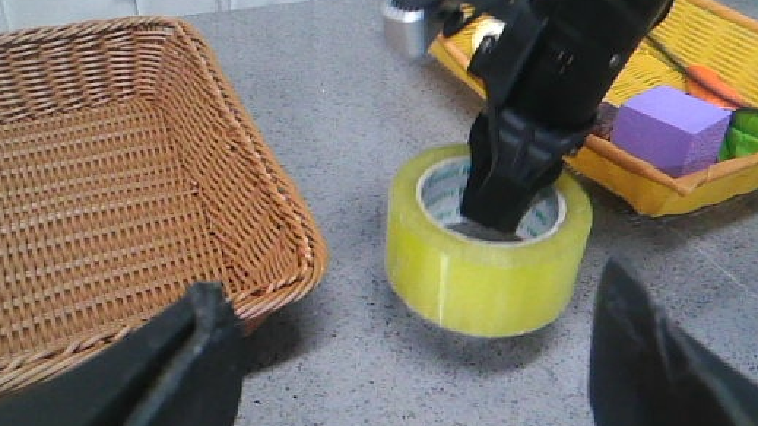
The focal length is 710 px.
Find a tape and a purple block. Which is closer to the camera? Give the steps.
Tape: pixel (472, 285), depth ≈ 35.3 cm
Purple block: pixel (674, 130), depth ≈ 50.0 cm
Depths: 35.3 < 50.0
Answer: tape
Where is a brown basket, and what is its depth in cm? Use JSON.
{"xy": [126, 178], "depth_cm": 50.4}
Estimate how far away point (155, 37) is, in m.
0.58
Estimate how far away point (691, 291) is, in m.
0.48
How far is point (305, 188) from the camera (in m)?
0.53
